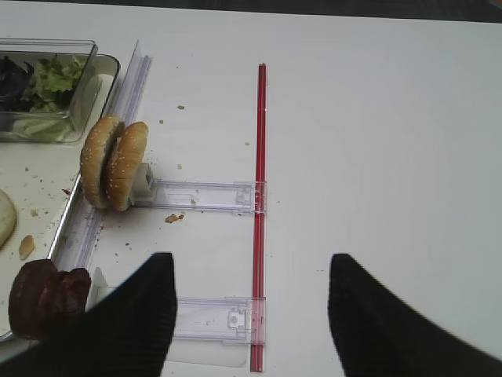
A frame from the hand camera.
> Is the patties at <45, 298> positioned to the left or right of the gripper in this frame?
left
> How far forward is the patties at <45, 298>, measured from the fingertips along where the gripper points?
approximately 12.6 cm
